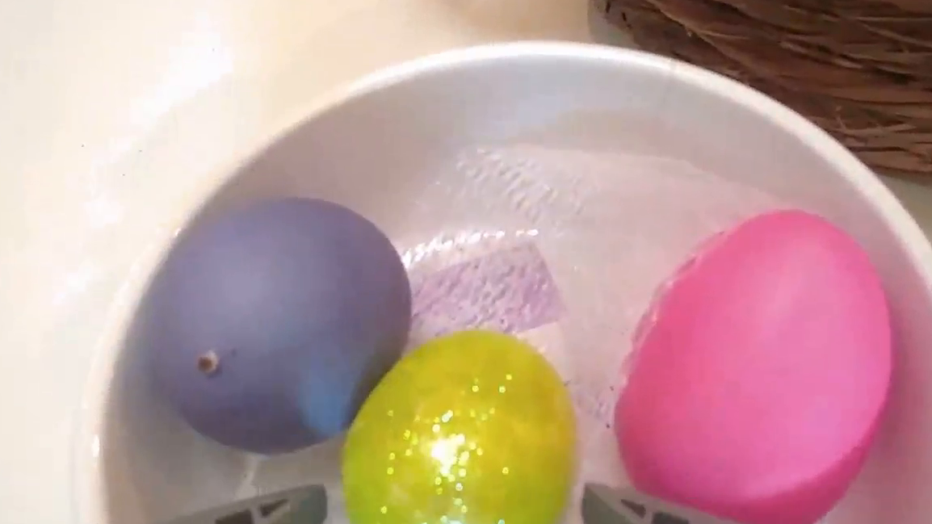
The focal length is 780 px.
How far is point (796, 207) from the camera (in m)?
0.138
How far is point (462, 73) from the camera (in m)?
0.154
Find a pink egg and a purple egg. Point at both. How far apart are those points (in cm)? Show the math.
Pink egg: at (757, 376), depth ≈ 11.2 cm
Purple egg: at (277, 315), depth ≈ 11.8 cm
Difference in the image plane ≈ 7.1 cm
Depth difference = 11.8 - 11.2 = 0.6 cm
Distance = √(difference in the image plane² + depth difference²) = √(7.1² + 0.6²) = 7.1 cm
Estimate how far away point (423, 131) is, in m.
0.160
